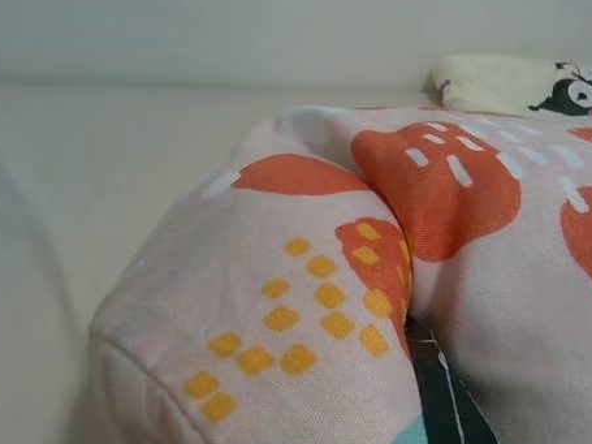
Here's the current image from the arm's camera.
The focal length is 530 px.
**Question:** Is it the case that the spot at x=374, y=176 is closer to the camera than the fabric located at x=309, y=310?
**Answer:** no

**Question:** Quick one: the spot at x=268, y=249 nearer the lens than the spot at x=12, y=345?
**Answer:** yes

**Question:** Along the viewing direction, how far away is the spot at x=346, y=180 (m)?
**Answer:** 0.117

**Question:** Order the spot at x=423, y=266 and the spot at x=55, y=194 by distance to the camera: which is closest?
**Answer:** spot at x=423, y=266

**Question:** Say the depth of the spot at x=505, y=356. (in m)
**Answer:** 0.083

